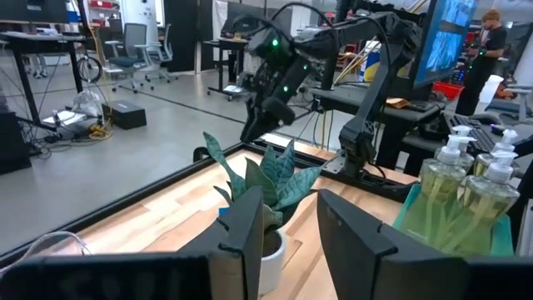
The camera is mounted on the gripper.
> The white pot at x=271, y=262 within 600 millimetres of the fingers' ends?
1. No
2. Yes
2
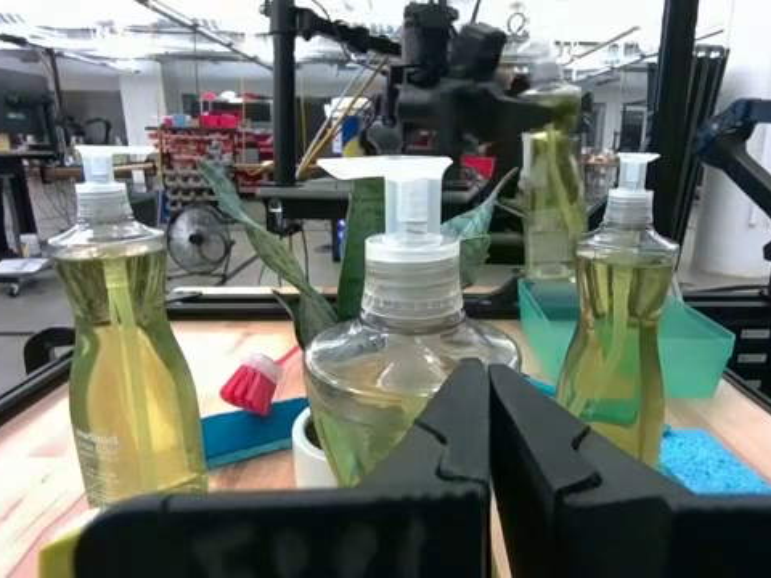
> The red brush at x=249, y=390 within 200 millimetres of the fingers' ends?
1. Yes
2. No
2
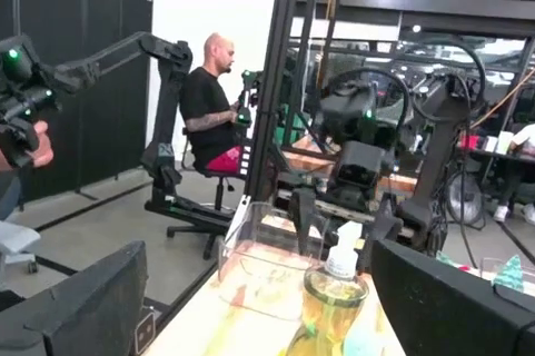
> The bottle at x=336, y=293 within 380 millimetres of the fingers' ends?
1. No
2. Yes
2
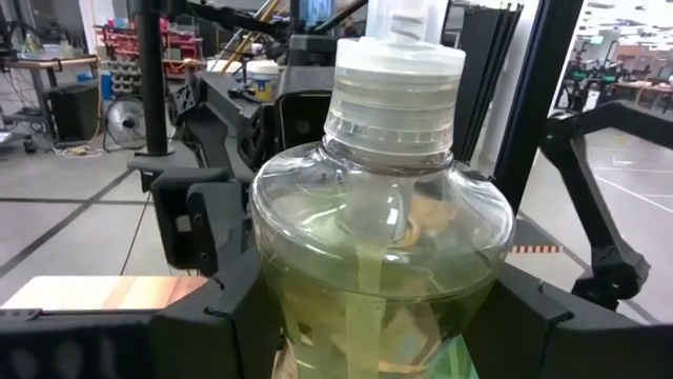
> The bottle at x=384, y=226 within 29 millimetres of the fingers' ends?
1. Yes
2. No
2
